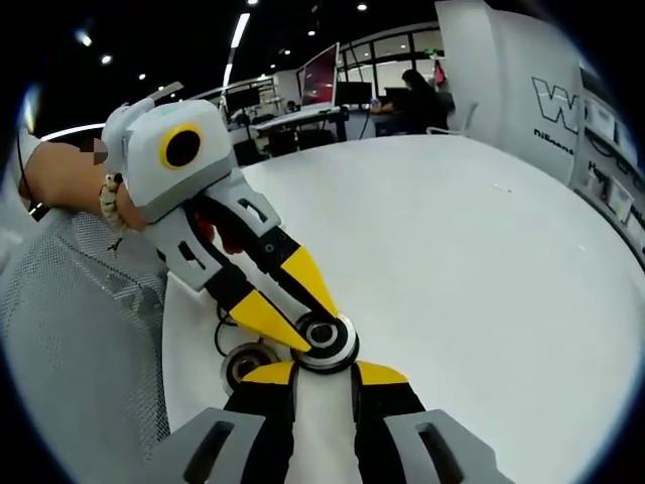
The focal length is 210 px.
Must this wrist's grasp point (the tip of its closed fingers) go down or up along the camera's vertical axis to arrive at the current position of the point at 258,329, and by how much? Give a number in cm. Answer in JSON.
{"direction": "up", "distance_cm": 2.4}

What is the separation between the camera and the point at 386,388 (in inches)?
2.93

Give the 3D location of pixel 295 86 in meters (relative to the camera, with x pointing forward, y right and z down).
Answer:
(4.049, -0.730, -4.334)

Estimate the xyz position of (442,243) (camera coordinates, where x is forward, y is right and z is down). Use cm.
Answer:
(20.2, 12.5, -1.6)

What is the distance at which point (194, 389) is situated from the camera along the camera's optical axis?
0.371 feet

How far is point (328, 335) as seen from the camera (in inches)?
4.86

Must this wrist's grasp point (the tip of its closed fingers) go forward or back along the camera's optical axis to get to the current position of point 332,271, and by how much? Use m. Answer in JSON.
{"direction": "forward", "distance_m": 0.064}

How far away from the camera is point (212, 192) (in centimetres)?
12.7

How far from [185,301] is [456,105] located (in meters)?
2.485

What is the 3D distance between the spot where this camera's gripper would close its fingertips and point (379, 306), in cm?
5.5

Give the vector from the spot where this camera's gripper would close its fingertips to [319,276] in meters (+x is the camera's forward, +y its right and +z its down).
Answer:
(0.004, -0.007, -0.050)

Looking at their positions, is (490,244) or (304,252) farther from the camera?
(490,244)

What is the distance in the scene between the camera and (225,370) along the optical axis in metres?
0.109

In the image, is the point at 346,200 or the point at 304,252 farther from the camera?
the point at 346,200

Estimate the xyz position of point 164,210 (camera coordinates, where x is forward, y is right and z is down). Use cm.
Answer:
(10.2, -9.8, -3.0)

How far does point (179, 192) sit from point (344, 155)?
1.478ft

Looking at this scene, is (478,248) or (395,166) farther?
(395,166)

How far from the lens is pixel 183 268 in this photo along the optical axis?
0.340 ft

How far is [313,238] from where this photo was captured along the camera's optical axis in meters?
0.230

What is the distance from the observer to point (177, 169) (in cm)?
9.0

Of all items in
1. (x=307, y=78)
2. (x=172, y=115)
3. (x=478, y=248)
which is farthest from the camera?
(x=307, y=78)

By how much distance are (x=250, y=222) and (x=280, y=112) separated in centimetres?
469.8

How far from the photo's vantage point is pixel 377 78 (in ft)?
8.777

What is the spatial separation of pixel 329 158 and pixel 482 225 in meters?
0.368

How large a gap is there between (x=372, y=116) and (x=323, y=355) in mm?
2112

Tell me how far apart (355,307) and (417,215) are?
0.512 ft

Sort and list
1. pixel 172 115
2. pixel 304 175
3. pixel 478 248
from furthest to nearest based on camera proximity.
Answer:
pixel 304 175
pixel 478 248
pixel 172 115
